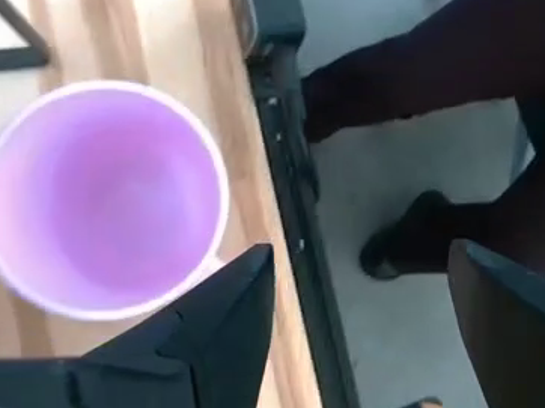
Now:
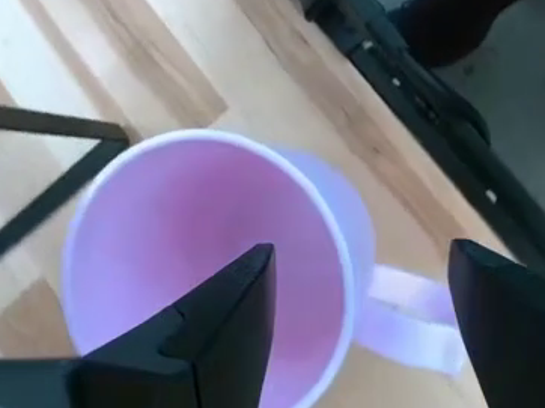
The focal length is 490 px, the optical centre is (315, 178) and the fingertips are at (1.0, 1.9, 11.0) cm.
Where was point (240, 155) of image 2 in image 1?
[176, 127]
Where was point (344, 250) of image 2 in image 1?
[216, 239]
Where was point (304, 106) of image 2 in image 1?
[208, 116]
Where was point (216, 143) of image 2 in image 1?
[165, 108]
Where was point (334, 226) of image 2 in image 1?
[222, 218]
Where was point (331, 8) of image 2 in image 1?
[264, 64]
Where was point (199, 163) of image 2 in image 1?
[139, 119]
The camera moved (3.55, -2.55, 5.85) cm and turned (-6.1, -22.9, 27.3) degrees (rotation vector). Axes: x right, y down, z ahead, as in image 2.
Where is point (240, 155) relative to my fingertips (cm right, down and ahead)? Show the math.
Same point in image 1: (176, 127)
Lens distortion: small
Without the rotation = (176, 127) rotated by (6.1, 22.9, -27.3) degrees = (348, 100)
Parallax in x = 348 - 240 = 108 px
Pixels from centre = 348 - 315 = 33 px
Depth = (focal length * move right - pixels from centre * move ahead) / parallax = (490 * 3.55 - 33 * 5.85) / 108 = (1739.5 - 193.05) / 108 = 1546.45 / 108 = 14.3 cm
Right of the camera = (x - centre x) * depth / focal length = (240 - 315) * 14.3 / 490 = -2.2 cm
Down from the camera = (y - centre y) * depth / focal length = (155 - 178) * 14.3 / 490 = -0.7 cm
From the fingertips = (right, down, depth) - fingertips = (-2.2, -0.7, 14.3) - (1.0, 1.9, 11.0) = (-3.2, -2.6, 3.3) cm
Between the fingers? no
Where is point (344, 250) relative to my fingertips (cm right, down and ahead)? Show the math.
Same point in image 1: (216, 239)
Lens distortion: small
Without the rotation = (216, 239) rotated by (6.1, 22.9, -27.3) degrees = (434, 180)
Parallax in x = 434 - 344 = 90 px
Pixels from centre = 434 - 315 = 119 px
Depth = (focal length * move right - pixels from centre * move ahead) / parallax = (490 * 3.55 - 119 * 5.85) / 90 = (1739.5 - 696.15) / 90 = 1043.35 / 90 = 11.6 cm
Right of the camera = (x - centre x) * depth / focal length = (344 - 315) * 11.6 / 490 = 0.7 cm
Down from the camera = (y - centre y) * depth / focal length = (250 - 178) * 11.6 / 490 = 1.7 cm
From the fingertips = (right, down, depth) - fingertips = (0.7, 1.7, 11.6) - (1.0, 1.9, 11.0) = (-0.3, -0.2, 0.6) cm
Between the fingers? maybe
